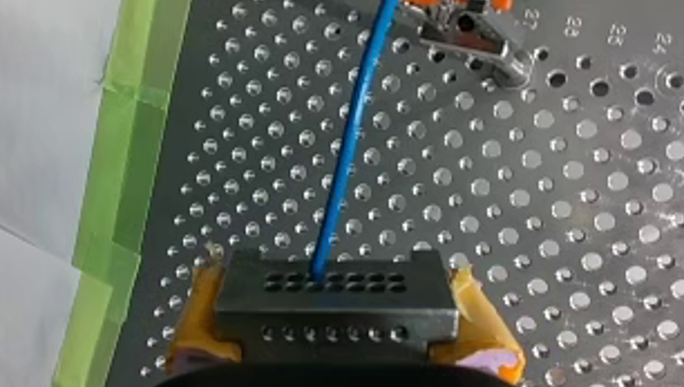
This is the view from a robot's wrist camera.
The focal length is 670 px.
So which is further, the spot at pixel (x=528, y=383) or the spot at pixel (x=77, y=269)?
a) the spot at pixel (x=77, y=269)
b) the spot at pixel (x=528, y=383)
Answer:
a
Work out how far the spot at pixel (x=631, y=36) is from the camera's viewpoint.
a) 2.0 inches
b) 12.4 inches
c) 6.8 inches
d) 3.7 inches
Answer:
b
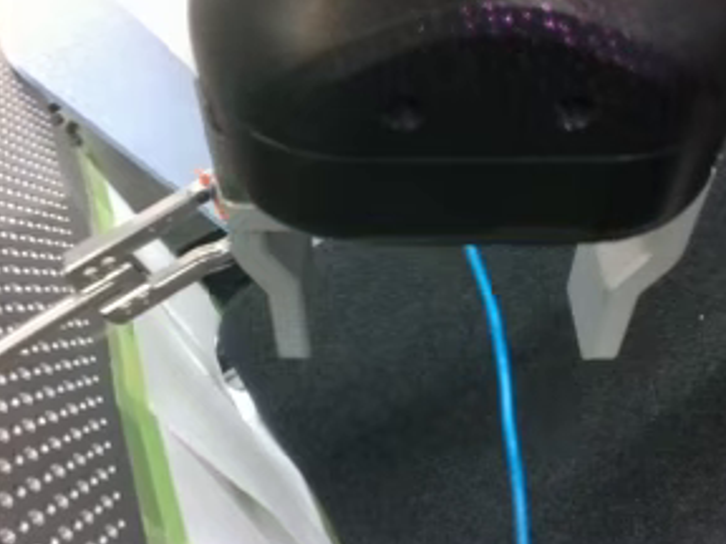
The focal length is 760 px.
So which is further, the spot at pixel (x=432, y=328) or the spot at pixel (x=235, y=512)?
a) the spot at pixel (x=235, y=512)
b) the spot at pixel (x=432, y=328)
Answer:
b
Work out how far the spot at pixel (x=149, y=34) is from the camera's viewpoint.
a) 75.8 inches
b) 115.2 inches
c) 49.8 inches
Answer:
c
